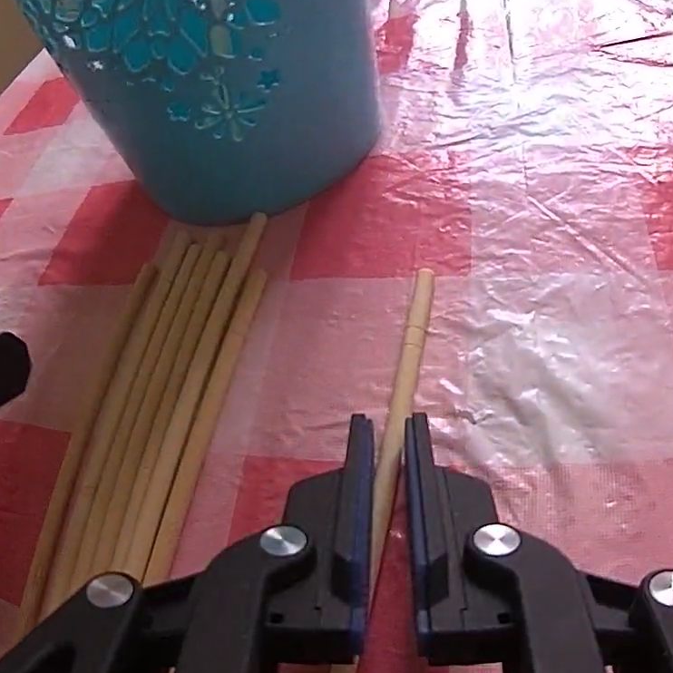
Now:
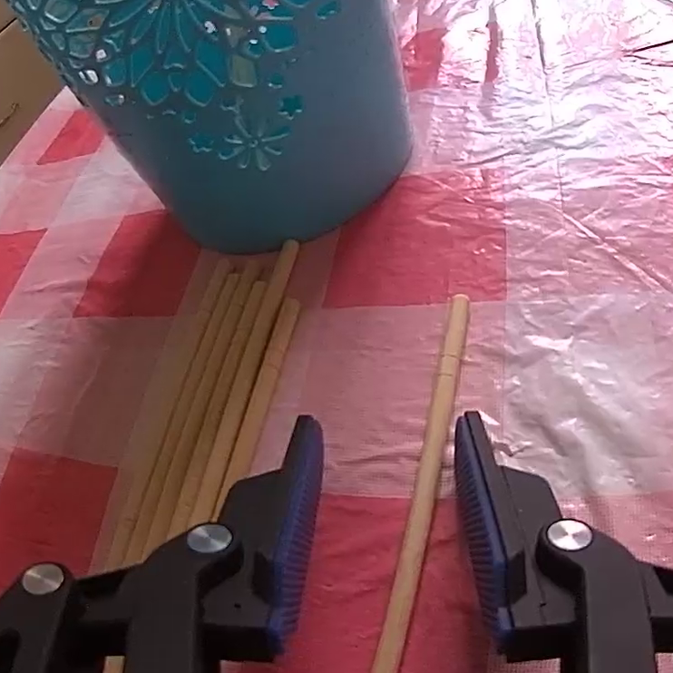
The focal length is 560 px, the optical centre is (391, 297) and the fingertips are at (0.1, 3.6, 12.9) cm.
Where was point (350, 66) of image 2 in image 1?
[328, 44]
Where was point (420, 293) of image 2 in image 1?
[387, 266]
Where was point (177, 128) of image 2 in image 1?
[156, 96]
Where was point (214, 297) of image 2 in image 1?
[175, 268]
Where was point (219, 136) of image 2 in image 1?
[196, 105]
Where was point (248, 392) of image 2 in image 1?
[212, 360]
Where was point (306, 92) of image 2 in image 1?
[284, 66]
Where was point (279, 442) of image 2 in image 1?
[245, 409]
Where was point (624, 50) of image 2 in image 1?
[591, 45]
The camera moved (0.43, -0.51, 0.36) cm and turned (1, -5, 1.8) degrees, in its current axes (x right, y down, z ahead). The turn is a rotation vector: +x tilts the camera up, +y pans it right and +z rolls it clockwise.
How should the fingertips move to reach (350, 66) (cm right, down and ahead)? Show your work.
In image 1: (328, 44)
Lens distortion: too large to triangulate
Estimated depth ≈ 15.1 cm
Right of the camera ≈ -1.2 cm
Down from the camera ≈ -6.6 cm
Offset = (right, down, depth) - fingertips = (-1.2, -6.6, 15.1) - (0.1, 3.6, 12.9) = (-1.3, -10.2, 2.2) cm
Would the fingertips close on that exact spot? no
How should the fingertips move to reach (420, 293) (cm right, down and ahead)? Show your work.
In image 1: (387, 266)
Lens distortion: small
Without the rotation = (387, 266) rotated by (-1, 5, -1.8) degrees = (435, 275)
Parallax in y = 275 - 293 = -18 px
Pixels from centre = 275 - 297 = -22 px
Depth = (focal length × move down - pixels from centre × move ahead) / parallax = (560 × (-0.51) - (-22) × 0.36) / (-18) = (-285.6 - (-7.92)) / (-18) = -277.68 / (-18) = 15.4 cm
Right of the camera = (x - centre x) × depth / focal length = (420 - 391) × 15.4 / 560 = 0.8 cm
Down from the camera = (y - centre y) × depth / focal length = (293 - 297) × 15.4 / 560 = -0.1 cm
Offset = (right, down, depth) - fingertips = (0.8, -0.1, 15.4) - (0.1, 3.6, 12.9) = (0.7, -3.7, 2.5) cm
Would the fingertips close on that exact spot? no
